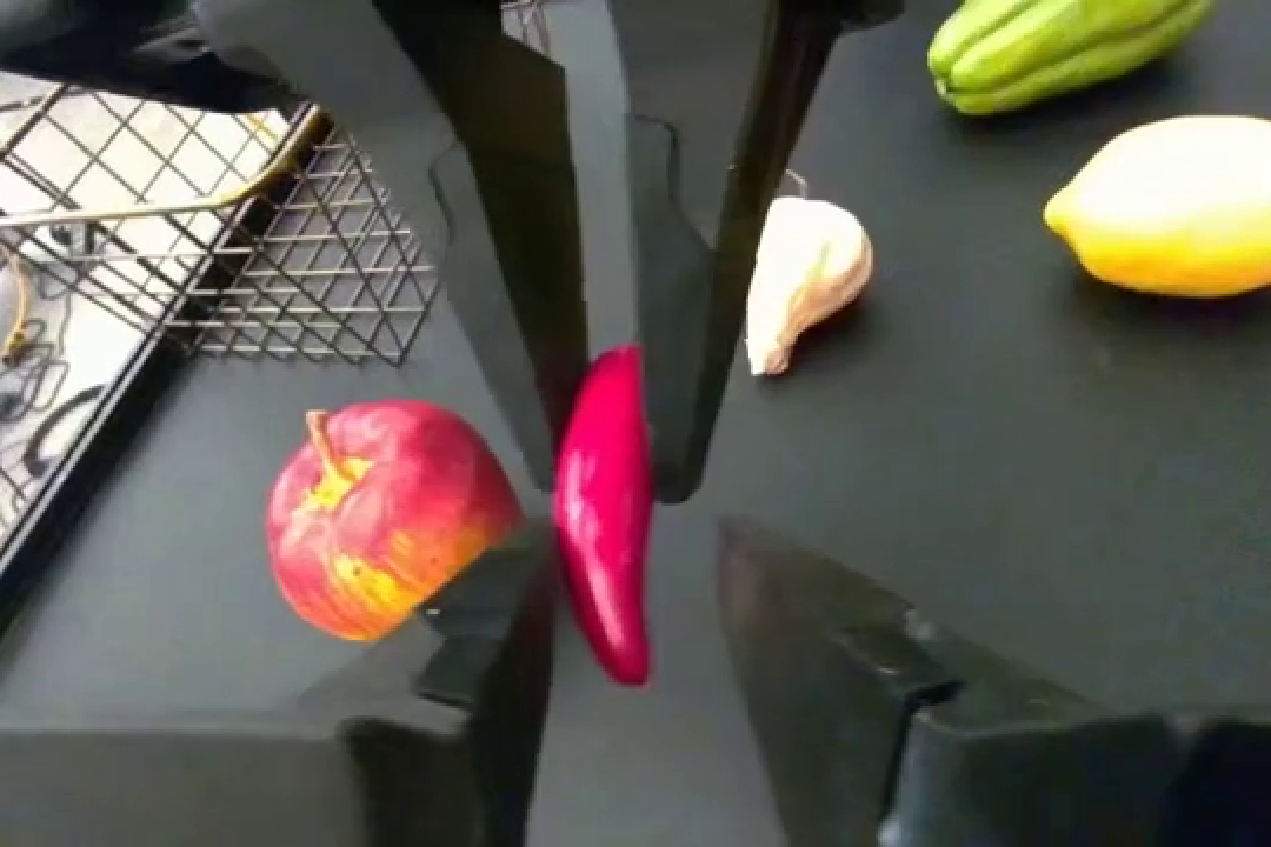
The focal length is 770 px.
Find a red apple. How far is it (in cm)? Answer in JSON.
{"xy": [389, 504], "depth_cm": 21.3}
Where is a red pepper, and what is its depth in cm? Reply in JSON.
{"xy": [603, 485], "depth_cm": 10.3}
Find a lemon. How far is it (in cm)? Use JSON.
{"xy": [1180, 215], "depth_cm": 21.8}
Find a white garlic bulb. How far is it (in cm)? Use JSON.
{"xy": [813, 269], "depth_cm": 26.8}
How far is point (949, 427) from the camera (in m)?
0.253
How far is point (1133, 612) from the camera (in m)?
0.205
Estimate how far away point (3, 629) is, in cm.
36.6
